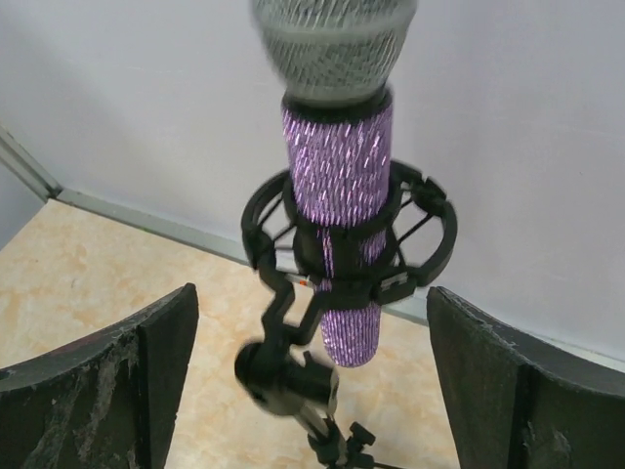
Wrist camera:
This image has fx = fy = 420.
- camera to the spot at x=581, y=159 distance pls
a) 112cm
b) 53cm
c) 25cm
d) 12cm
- c)
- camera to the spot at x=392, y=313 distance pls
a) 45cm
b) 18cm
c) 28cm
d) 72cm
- a)
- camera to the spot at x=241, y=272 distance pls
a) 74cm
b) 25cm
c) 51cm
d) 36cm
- c)
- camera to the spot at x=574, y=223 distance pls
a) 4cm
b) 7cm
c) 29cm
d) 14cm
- c)
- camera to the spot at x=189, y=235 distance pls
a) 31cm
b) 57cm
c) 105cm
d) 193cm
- b)
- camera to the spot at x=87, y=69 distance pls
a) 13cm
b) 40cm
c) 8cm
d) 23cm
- b)
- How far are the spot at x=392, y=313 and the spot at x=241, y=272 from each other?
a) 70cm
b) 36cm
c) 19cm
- c)
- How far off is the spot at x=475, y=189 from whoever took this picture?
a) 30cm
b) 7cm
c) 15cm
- a)
